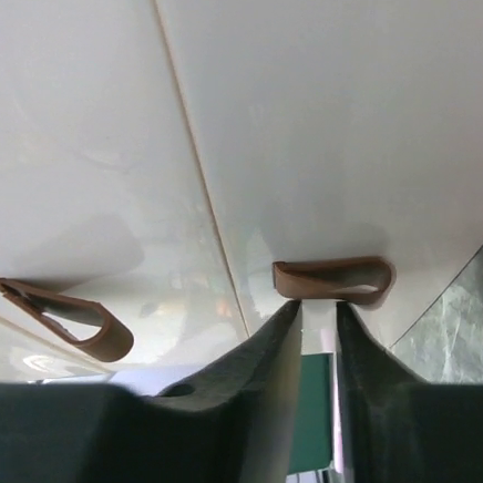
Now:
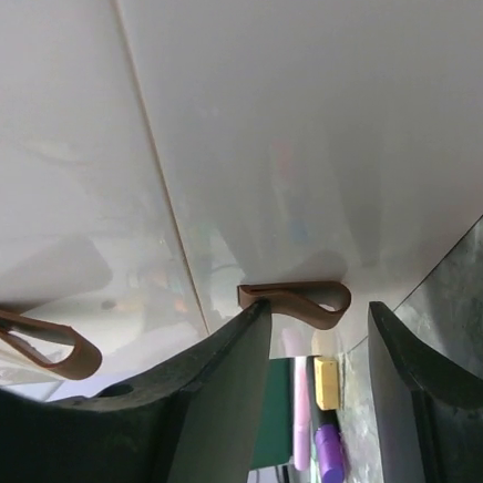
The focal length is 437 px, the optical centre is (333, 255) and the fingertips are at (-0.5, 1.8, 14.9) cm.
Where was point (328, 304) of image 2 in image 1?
[370, 284]
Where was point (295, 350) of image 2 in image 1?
[332, 344]
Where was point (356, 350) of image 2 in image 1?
[399, 342]
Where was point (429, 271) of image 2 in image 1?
[481, 244]
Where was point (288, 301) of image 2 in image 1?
[326, 284]
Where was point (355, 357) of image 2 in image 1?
[398, 349]
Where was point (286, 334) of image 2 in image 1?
[322, 326]
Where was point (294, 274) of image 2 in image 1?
[332, 251]
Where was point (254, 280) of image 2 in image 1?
[290, 258]
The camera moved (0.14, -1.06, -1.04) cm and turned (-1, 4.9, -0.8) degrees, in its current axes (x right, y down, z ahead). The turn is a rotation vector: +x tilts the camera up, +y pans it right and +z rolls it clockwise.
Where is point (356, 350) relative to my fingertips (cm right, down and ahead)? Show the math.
Match in image 1: (399, 342)
Lens distortion: small
With the camera's turn undone = (399, 342) rotated by (1, -4.9, 0.8) degrees = (360, 334)
Parallax in y = 334 - 350 = -16 px
Pixels from centre = 334 - 255 = 79 px
Depth = (focal length * move down - pixels from centre * move ahead) / parallax = (437 * (-1.06) - 79 * (-1.04)) / (-16) = (-463.22 - (-82.16)) / (-16) = -381.06 / (-16) = 23.8 cm
Right of the camera = (x - centre x) * depth / focal length = (356 - 333) * 23.8 / 437 = 1.3 cm
Down from the camera = (y - centre y) * depth / focal length = (350 - 255) * 23.8 / 437 = 5.2 cm
From the fingertips = (right, down, depth) - fingertips = (1.3, 5.2, 23.8) - (-0.5, 1.8, 14.9) = (1.8, 3.4, 8.9) cm
Between the fingers? no
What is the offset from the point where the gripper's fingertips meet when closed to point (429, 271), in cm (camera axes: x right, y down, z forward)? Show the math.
Match in image 1: (481, 244)
Lens distortion: small
With the camera's turn undone = (481, 244) rotated by (1, -4.9, 0.8) degrees = (441, 238)
Parallax in y = 238 - 271 = -33 px
Pixels from centre = 238 - 255 = -17 px
Depth = (focal length * move down - pixels from centre * move ahead) / parallax = (437 * (-1.06) - (-17) * (-1.04)) / (-33) = (-463.22 - 17.68) / (-33) = -480.9 / (-33) = 14.6 cm
Right of the camera = (x - centre x) * depth / focal length = (429 - 333) * 14.6 / 437 = 3.2 cm
Down from the camera = (y - centre y) * depth / focal length = (271 - 255) * 14.6 / 437 = 0.5 cm
From the fingertips = (right, down, depth) - fingertips = (3.2, 0.5, 14.6) - (-0.5, 1.8, 14.9) = (3.7, -1.3, -0.3) cm
Between the fingers? maybe
